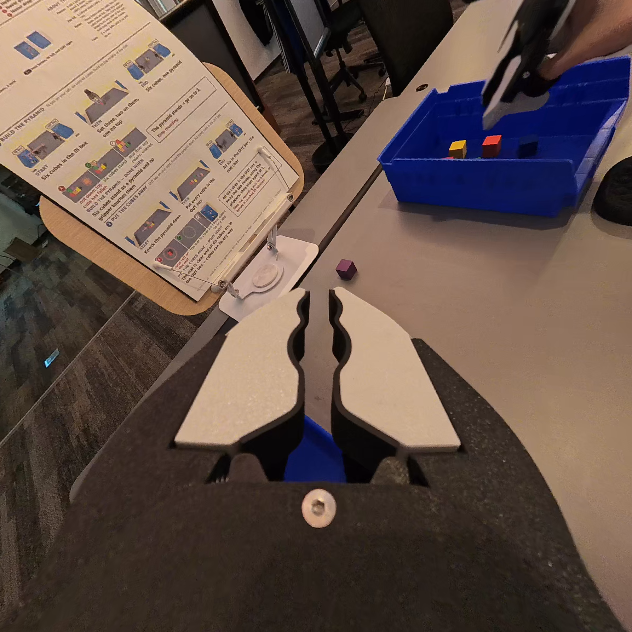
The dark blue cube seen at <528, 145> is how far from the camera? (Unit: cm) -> 46.4 centimeters
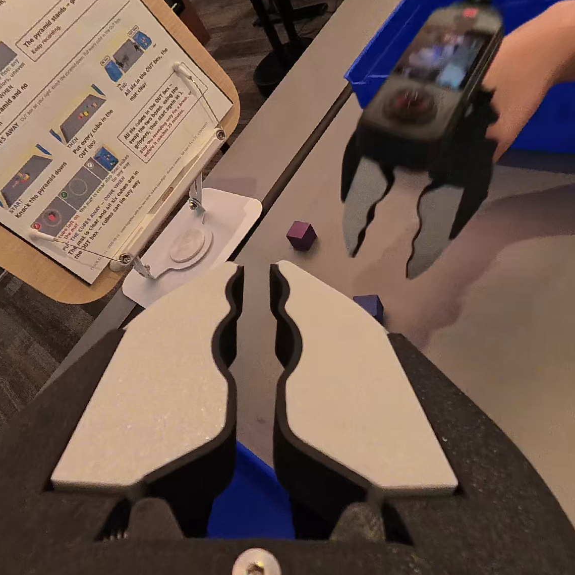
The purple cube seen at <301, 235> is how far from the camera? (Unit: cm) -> 50.7 centimeters
